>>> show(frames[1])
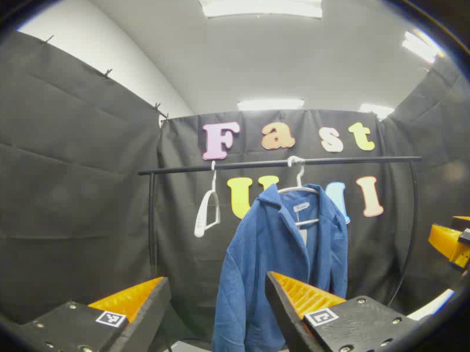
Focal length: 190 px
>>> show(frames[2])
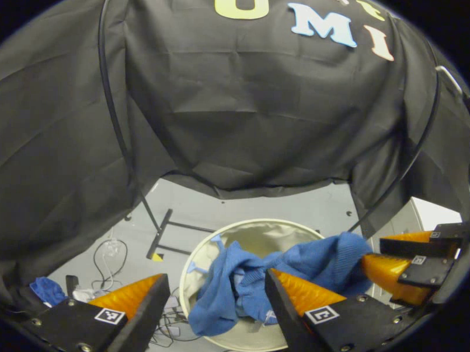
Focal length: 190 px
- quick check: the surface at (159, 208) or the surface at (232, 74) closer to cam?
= surface at (232, 74)
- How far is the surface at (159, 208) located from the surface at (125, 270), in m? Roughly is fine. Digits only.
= 0.5
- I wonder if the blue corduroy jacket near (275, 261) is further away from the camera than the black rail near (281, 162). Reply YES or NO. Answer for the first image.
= NO
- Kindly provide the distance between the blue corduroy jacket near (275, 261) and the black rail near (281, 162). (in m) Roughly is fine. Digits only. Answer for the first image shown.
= 0.3
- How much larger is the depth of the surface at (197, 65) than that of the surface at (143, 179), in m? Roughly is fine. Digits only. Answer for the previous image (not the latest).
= 1.0
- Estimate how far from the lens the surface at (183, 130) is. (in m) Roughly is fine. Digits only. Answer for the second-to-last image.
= 1.5
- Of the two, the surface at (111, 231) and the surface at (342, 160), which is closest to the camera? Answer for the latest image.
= surface at (111, 231)
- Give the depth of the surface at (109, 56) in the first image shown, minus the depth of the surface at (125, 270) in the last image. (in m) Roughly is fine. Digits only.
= 0.4
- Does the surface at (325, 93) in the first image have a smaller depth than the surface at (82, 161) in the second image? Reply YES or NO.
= NO
